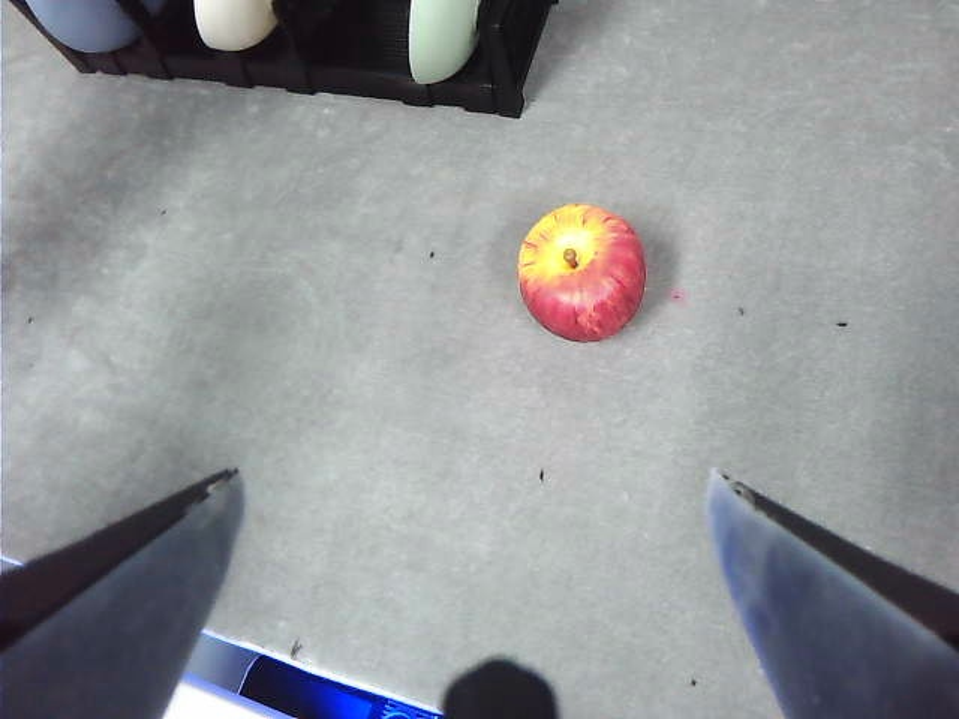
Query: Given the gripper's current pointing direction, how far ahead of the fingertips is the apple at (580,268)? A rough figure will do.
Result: 9 inches.
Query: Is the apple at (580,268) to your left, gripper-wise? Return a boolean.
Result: False
